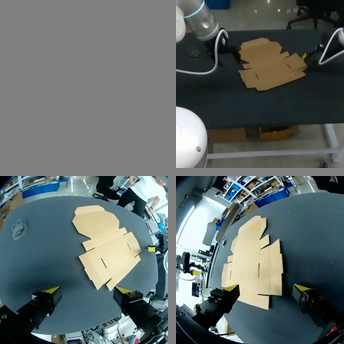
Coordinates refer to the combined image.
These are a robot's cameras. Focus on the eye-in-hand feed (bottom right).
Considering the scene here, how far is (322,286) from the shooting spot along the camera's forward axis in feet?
0.308

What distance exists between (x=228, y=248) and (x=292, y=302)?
502 mm

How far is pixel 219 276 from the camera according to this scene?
0.475 metres

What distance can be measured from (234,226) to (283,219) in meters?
0.504

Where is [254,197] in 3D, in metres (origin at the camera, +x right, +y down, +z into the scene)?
(-0.252, -2.282, 1.965)

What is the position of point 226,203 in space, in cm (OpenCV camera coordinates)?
(-162.9, -257.8, 242.4)

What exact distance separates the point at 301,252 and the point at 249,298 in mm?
199

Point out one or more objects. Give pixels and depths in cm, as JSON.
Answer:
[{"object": "cardboard", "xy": [253, 268], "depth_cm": 23.5}]

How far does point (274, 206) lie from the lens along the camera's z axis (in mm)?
277

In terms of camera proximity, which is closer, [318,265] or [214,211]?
[318,265]

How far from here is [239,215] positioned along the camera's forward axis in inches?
79.76

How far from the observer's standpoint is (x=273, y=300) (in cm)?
15.5

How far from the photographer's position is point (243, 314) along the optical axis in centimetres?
20.8

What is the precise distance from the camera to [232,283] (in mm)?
308

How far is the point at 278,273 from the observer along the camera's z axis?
6.62 inches

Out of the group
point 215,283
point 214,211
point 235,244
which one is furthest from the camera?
point 214,211

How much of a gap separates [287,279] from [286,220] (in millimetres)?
178

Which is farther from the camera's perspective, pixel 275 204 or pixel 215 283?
pixel 215 283
